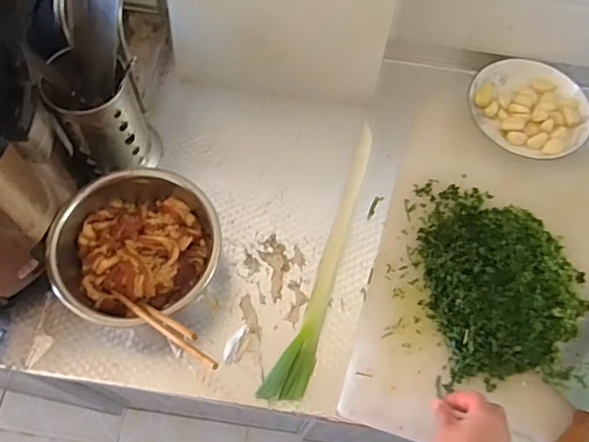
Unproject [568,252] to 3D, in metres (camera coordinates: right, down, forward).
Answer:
(0.369, 0.042, 0.742)

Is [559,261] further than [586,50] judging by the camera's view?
No

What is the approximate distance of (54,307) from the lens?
688 mm

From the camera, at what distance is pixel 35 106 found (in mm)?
535

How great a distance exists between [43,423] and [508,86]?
1305 millimetres

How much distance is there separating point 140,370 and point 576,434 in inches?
20.07

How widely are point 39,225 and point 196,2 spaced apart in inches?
13.91

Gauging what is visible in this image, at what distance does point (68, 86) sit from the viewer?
686 mm

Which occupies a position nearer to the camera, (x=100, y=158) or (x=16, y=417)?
(x=100, y=158)

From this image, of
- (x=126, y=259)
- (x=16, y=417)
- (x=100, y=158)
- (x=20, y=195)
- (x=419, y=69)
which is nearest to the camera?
(x=20, y=195)

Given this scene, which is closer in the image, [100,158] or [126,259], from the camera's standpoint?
[126,259]

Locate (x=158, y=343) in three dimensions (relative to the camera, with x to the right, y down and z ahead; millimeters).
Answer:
(-167, 150, 674)

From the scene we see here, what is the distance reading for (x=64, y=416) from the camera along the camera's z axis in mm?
1378

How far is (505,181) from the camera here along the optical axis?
2.549 feet

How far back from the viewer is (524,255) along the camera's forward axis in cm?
68.9

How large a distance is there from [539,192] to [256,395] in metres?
0.475

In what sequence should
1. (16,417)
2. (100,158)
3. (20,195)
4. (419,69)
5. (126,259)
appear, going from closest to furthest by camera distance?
(20,195) → (126,259) → (100,158) → (419,69) → (16,417)

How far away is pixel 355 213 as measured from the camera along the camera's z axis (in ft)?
2.502

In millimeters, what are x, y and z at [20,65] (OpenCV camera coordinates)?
(-268, -152, 535)

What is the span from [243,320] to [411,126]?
0.375m

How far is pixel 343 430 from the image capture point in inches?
46.43

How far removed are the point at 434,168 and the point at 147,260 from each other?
0.416m

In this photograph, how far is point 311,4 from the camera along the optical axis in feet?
2.331
